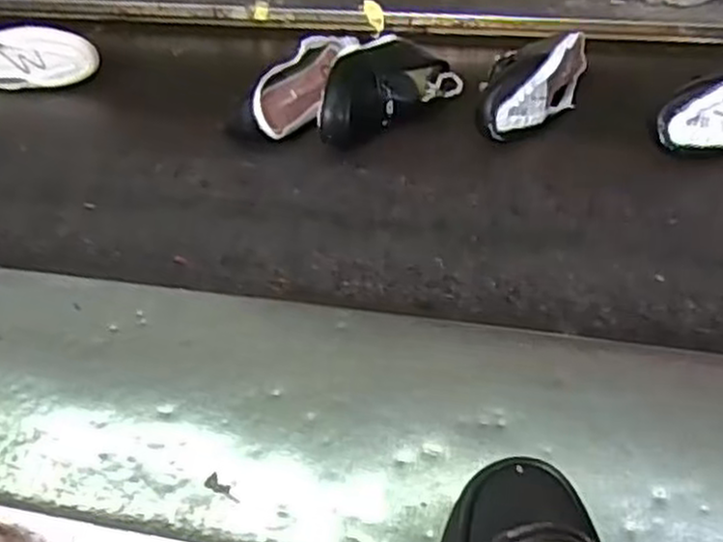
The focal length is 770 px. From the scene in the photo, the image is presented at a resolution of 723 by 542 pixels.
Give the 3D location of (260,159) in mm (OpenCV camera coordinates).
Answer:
(-118, -131, 909)

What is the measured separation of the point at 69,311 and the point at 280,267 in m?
0.19

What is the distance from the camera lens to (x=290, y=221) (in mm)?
797

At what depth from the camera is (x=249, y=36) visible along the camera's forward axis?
126.9 cm

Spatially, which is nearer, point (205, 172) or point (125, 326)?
point (125, 326)

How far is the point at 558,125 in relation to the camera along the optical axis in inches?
36.29

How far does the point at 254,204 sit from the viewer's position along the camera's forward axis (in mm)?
832

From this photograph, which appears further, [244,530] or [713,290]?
[713,290]

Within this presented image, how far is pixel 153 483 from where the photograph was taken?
0.50 meters

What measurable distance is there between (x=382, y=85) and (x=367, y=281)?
31.3 cm

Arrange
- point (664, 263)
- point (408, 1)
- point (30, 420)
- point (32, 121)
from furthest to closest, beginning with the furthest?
point (408, 1) → point (32, 121) → point (664, 263) → point (30, 420)

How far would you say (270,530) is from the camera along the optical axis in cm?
45.8

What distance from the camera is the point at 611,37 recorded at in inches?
42.06

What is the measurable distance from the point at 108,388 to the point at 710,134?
652 mm

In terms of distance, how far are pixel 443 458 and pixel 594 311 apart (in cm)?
22.7

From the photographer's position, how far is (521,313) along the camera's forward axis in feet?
2.14

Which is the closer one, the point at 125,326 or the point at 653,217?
the point at 125,326

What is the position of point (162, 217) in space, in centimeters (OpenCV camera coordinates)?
(-21.1, -5.7, 83.2)

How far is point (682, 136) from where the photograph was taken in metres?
0.81

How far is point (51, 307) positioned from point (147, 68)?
598 millimetres

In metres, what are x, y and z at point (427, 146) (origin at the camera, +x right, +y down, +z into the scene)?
(0.076, -0.145, 0.890)

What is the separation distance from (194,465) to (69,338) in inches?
7.23

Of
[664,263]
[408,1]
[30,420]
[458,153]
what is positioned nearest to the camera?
[30,420]
